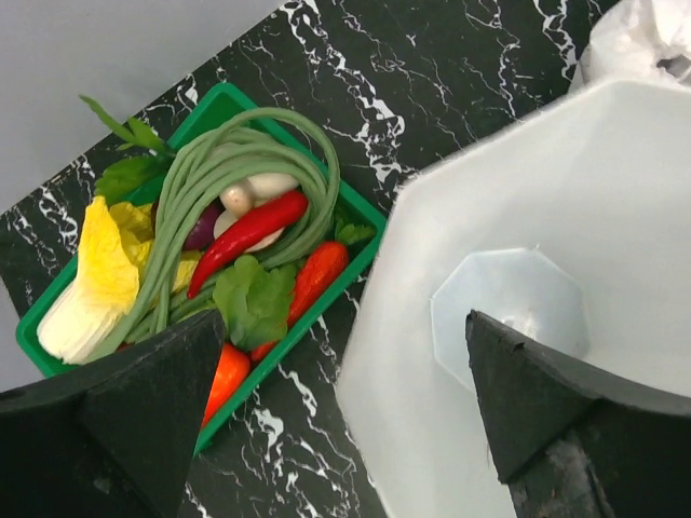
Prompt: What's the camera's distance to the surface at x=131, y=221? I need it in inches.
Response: 18 inches from the camera.

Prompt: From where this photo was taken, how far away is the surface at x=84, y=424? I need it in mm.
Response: The camera is 72 millimeters from the surface at x=84, y=424.

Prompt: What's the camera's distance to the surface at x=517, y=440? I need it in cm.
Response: The depth is 10 centimeters.

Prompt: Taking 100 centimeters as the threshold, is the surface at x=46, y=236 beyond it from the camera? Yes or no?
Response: No

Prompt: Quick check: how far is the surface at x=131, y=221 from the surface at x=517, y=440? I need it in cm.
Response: About 45 centimeters apart.

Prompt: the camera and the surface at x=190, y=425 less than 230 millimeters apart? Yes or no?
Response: Yes

